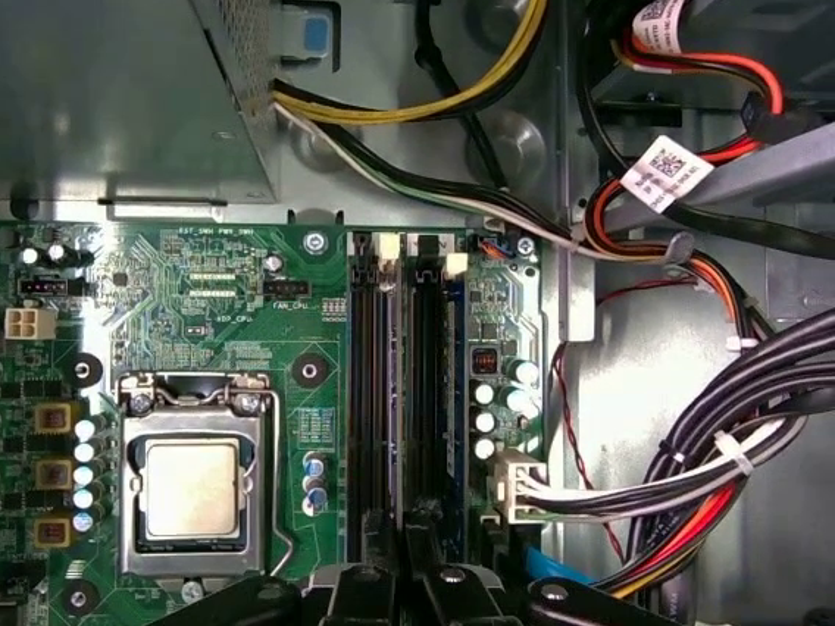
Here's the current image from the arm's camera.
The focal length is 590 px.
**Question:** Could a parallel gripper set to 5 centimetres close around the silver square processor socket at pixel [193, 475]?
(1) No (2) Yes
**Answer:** (2)

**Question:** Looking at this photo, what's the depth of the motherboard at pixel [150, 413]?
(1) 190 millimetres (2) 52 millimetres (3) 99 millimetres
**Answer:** (1)

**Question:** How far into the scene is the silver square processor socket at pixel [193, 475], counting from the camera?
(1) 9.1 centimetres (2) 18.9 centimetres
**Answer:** (2)

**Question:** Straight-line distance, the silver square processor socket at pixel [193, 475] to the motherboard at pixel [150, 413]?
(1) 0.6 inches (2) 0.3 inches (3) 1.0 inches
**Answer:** (3)

